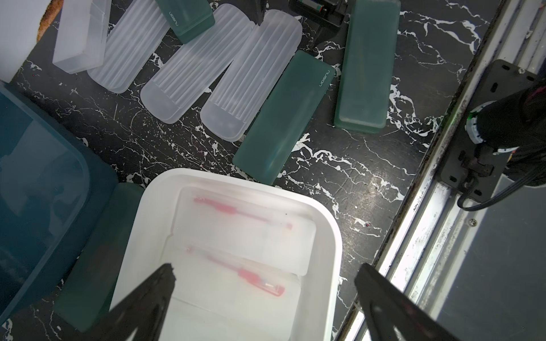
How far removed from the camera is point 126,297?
2.78 inches

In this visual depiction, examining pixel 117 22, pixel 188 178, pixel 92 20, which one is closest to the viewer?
pixel 188 178

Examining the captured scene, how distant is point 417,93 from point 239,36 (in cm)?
30.3

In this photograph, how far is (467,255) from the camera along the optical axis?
0.856ft

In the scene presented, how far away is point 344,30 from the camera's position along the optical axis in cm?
32.1

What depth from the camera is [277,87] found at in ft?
0.956

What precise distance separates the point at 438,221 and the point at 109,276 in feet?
1.573

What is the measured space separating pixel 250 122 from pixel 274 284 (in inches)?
8.82

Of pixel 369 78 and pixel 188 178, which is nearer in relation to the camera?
pixel 188 178

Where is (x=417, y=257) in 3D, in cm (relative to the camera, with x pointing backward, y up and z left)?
(-26.8, -12.0, -21.3)

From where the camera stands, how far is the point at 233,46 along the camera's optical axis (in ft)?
1.080

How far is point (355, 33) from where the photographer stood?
29.1cm

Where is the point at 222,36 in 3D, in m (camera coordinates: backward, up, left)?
(-0.331, 0.211, 0.077)

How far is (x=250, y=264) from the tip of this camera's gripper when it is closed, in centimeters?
18.6

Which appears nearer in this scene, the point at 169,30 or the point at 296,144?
the point at 296,144

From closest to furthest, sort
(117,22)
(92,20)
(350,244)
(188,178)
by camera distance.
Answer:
1. (188,178)
2. (350,244)
3. (92,20)
4. (117,22)

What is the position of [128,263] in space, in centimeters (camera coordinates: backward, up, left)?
(-22.9, -10.9, 16.6)

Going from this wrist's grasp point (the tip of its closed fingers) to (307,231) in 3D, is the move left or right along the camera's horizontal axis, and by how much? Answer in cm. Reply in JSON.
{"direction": "right", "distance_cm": 5.6}

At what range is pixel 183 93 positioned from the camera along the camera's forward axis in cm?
32.1

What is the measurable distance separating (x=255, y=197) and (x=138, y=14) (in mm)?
375

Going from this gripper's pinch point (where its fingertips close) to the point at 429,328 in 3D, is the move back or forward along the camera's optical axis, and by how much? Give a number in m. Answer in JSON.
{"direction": "back", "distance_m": 0.034}

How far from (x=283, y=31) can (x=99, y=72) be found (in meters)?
0.320

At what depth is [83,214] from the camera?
0.820 feet

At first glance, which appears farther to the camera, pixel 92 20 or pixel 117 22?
pixel 117 22

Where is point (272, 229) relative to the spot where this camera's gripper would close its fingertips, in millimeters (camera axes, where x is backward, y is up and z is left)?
(-173, -33, -7)

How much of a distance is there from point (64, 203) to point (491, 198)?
64.4cm

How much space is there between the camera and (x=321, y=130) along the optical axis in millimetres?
303
